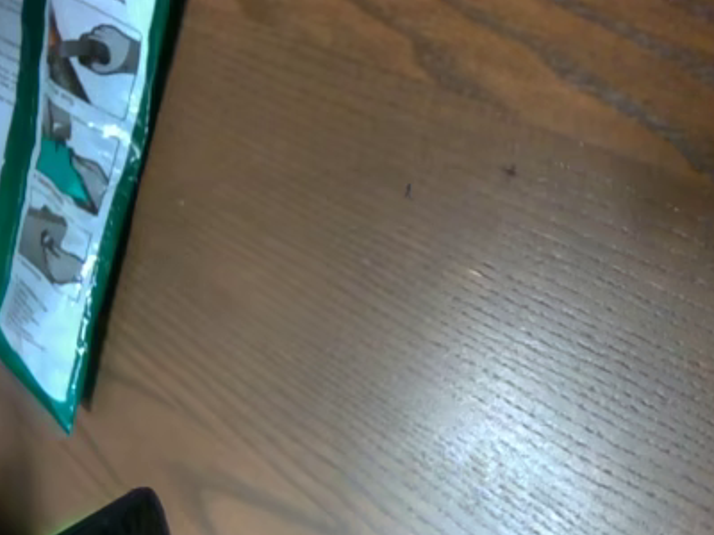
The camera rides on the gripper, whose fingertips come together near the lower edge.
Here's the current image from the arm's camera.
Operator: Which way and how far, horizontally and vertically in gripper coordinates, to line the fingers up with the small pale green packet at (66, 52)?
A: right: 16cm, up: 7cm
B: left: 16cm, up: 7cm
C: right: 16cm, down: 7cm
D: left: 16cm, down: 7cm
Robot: B: left: 16cm, up: 7cm
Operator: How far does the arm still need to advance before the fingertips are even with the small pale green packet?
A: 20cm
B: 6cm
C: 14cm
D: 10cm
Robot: A: 20cm
